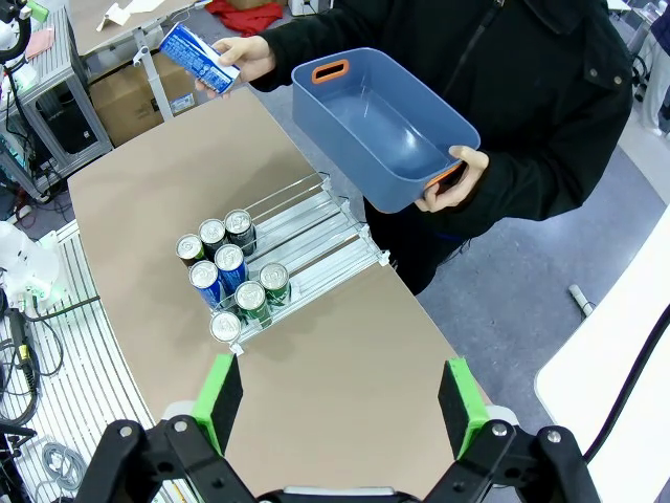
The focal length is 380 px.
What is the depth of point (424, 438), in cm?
67.1
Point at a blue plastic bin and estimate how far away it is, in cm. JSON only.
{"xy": [375, 119], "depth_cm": 65.0}
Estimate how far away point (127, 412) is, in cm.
76.4
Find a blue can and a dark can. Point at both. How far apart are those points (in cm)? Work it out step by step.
Blue can: pixel (228, 259), depth: about 64.4 cm
Dark can: pixel (241, 230), depth: about 68.9 cm
Difference in the image plane: about 5.6 cm
Depth difference = 68.9 - 64.4 = 4.5 cm
Straight-line distance = sqrt(difference in the image plane^2 + depth difference^2) = sqrt(5.6^2 + 4.5^2) = 7.2 cm
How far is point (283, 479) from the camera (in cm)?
62.7
